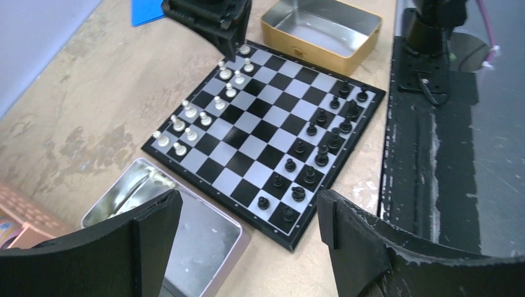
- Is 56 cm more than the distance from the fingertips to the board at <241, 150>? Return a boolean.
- true
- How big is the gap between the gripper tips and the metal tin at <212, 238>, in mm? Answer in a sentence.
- The gap from the gripper tips to the metal tin at <212, 238> is around 232 mm.
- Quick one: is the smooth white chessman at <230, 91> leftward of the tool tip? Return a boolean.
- true
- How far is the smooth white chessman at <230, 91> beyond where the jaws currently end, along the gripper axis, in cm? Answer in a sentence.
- The gripper's remaining advance to be level with the smooth white chessman at <230, 91> is 29.2 cm.
